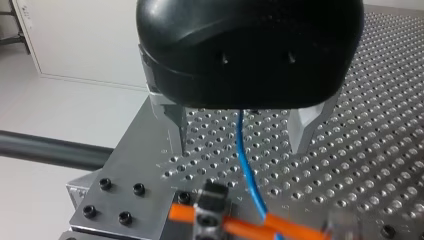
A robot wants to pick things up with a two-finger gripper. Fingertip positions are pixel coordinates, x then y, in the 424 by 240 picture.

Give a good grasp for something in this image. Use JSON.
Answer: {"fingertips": [[234, 188], [266, 188]]}

